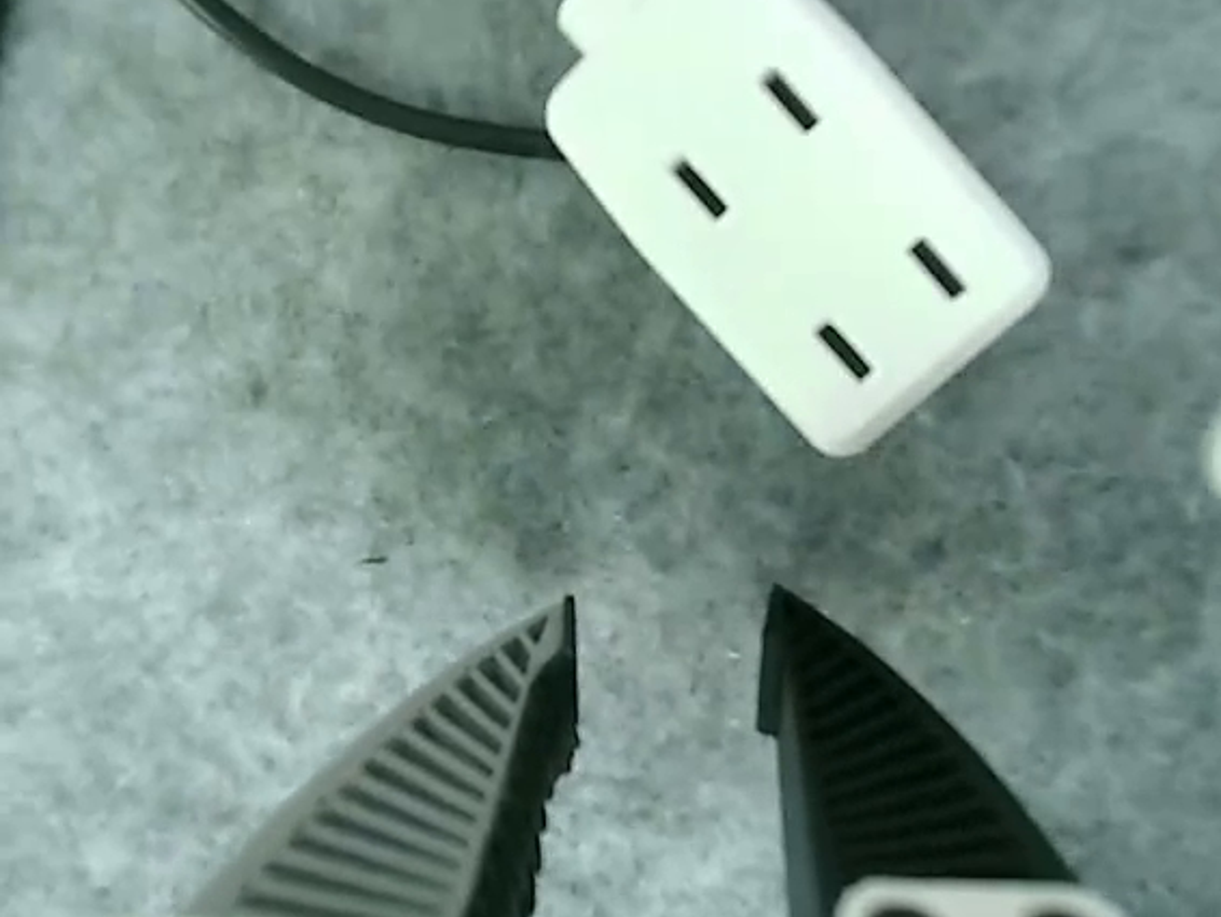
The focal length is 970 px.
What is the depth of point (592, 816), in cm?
14.2
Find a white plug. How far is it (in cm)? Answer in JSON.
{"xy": [760, 156], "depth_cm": 9.5}
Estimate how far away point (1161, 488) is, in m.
0.121
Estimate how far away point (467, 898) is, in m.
0.075
